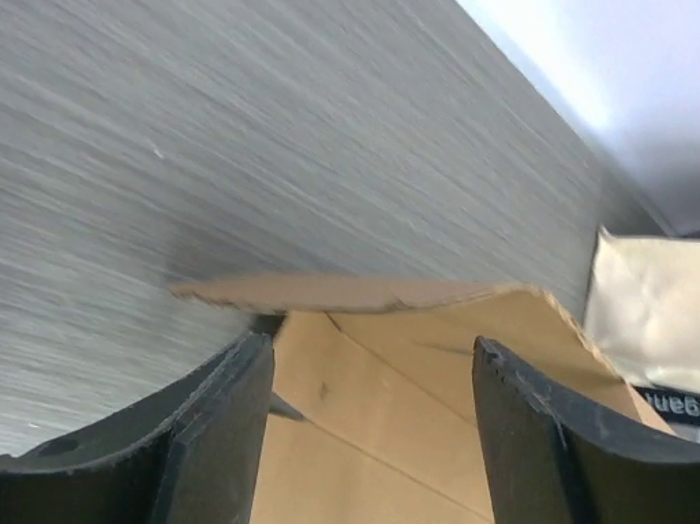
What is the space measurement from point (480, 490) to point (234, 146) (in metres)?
0.323

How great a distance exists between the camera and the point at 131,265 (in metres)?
0.265

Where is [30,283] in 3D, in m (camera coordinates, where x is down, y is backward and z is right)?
(0.009, -0.239, -0.138)

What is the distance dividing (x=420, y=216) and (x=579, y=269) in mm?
231

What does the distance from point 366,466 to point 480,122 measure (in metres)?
0.281

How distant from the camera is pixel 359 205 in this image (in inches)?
13.93

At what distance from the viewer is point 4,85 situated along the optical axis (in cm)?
23.7

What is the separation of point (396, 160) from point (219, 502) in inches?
11.92

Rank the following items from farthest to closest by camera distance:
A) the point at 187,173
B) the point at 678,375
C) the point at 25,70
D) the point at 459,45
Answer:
the point at 678,375 > the point at 459,45 > the point at 187,173 > the point at 25,70

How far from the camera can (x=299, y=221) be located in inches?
12.82

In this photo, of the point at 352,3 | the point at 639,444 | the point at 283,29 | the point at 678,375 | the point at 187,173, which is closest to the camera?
the point at 639,444

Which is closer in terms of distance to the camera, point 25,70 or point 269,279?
point 25,70

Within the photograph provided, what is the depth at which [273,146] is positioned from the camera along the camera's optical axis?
316mm

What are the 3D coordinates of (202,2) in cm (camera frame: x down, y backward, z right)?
(-13.7, -29.3, -7.8)

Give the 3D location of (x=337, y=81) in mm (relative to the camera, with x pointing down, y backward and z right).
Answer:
(-115, -348, -7)

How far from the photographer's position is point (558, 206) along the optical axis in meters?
0.507

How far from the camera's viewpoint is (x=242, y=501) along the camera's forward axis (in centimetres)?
12.1

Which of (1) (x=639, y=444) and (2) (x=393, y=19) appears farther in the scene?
(2) (x=393, y=19)

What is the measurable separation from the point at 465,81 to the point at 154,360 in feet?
1.025

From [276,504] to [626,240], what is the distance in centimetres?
43.1

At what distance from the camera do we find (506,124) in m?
0.459

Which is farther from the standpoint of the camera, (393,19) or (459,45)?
(459,45)

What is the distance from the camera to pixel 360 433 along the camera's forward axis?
13.64 inches
